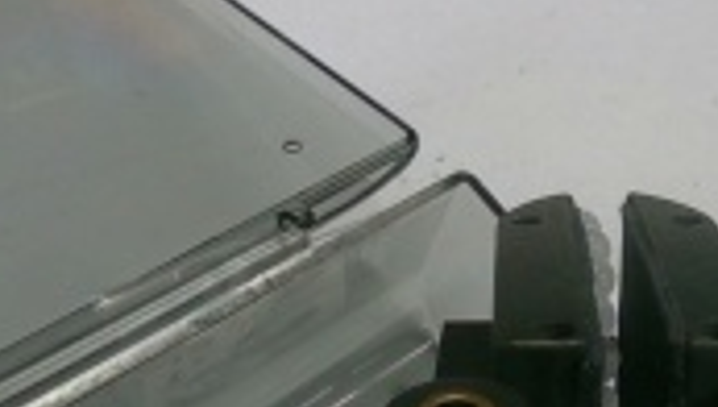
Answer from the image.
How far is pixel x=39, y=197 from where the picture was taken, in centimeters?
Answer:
approximately 18.8 cm
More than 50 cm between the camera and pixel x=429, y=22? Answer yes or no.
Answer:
no
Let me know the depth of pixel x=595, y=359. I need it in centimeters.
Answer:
approximately 8.2 cm
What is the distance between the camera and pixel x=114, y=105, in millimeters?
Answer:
approximately 205 mm
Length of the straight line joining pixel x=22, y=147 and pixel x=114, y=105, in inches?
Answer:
approximately 0.8 in
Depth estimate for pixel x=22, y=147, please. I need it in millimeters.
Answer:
approximately 195 mm
